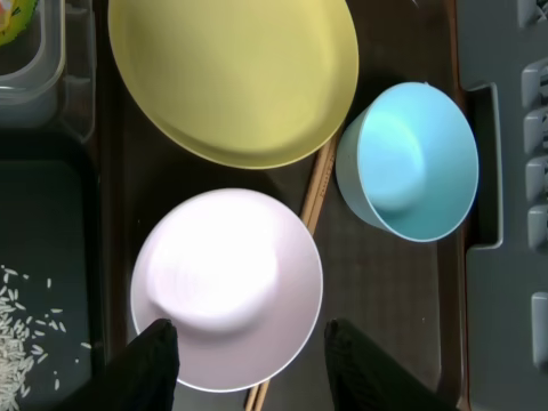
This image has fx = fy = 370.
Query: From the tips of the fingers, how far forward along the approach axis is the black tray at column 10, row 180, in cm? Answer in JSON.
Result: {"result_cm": 13.4}
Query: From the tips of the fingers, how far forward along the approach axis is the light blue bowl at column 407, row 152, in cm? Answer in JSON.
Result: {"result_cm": 24.3}
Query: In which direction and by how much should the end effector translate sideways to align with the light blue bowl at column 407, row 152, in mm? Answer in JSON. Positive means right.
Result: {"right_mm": 140}
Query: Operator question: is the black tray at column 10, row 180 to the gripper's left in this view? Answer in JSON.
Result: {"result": true}
